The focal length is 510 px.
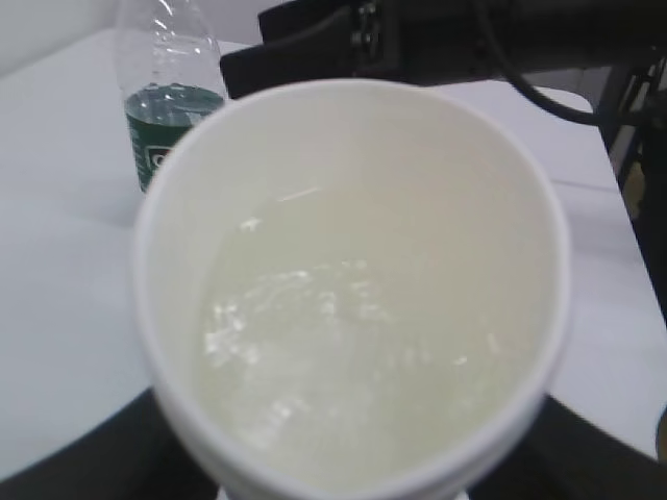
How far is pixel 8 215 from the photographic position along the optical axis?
34.5 centimetres

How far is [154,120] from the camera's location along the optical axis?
10.80 inches

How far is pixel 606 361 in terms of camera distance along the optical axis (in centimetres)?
27.2

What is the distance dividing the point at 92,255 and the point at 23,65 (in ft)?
1.182

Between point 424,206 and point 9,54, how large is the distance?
582 millimetres

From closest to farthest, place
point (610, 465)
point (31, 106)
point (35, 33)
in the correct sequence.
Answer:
point (610, 465) < point (31, 106) < point (35, 33)

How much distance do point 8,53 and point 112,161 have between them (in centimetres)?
24.6

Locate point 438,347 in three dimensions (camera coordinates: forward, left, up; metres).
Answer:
(0.111, -0.023, -0.025)

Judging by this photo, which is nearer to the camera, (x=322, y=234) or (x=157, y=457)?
(x=157, y=457)

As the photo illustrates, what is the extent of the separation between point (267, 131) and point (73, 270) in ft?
0.828

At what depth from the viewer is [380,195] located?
11.5 centimetres

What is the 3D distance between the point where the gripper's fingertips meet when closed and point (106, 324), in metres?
0.199

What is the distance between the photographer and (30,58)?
56.4 cm

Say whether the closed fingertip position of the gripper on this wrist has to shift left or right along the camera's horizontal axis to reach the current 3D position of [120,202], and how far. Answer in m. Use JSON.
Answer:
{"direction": "left", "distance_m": 0.152}

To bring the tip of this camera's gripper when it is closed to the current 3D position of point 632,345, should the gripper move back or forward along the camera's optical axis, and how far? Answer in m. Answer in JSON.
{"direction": "forward", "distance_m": 0.161}

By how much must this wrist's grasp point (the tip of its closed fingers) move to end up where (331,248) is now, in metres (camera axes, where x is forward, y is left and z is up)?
(-0.001, 0.003, 0.028)

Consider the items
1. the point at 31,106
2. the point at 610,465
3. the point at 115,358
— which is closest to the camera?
the point at 610,465

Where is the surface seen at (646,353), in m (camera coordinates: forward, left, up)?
(0.277, -0.168, -0.065)

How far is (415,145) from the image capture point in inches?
4.24

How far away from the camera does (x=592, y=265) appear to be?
13.13 inches

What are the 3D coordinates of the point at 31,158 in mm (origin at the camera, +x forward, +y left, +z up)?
(402, 235, 58)

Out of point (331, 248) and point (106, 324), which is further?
point (106, 324)

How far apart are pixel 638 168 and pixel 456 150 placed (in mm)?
1175

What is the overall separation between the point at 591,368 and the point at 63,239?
1.045 ft

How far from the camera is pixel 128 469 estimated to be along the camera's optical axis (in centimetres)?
6.8

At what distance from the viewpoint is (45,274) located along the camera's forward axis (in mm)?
303

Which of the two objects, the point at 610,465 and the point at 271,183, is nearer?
the point at 610,465
